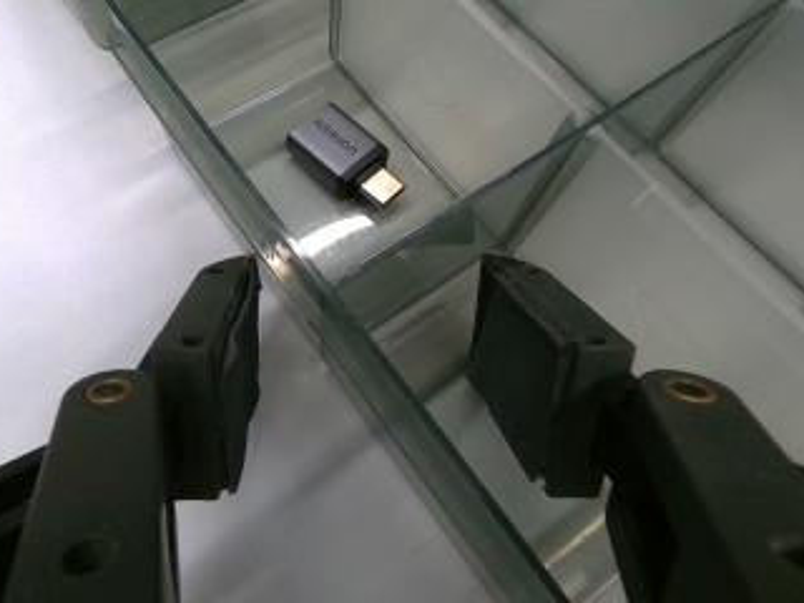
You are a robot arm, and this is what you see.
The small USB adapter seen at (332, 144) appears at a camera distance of 11.8 centimetres.
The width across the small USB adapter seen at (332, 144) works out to 1.4 centimetres.
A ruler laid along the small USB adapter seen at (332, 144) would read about 2.6 centimetres.
